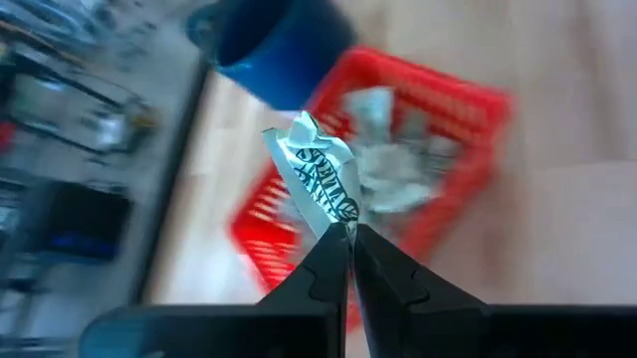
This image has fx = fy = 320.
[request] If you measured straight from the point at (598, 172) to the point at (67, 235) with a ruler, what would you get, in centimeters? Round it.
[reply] That's roughly 255 cm.
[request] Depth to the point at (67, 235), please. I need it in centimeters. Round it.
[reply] 200 cm, roughly.
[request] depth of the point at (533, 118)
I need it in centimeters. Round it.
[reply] Depth: 18 cm.
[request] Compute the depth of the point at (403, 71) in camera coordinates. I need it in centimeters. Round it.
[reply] The point at (403, 71) sits about 18 cm away.
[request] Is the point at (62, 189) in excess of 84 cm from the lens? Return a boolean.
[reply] True
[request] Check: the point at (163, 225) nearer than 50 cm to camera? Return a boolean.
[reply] True
